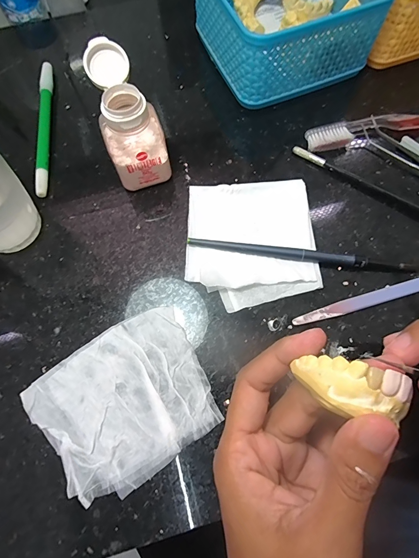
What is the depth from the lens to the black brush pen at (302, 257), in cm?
23.1
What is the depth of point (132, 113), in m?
0.213
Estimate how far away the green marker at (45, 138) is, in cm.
27.6
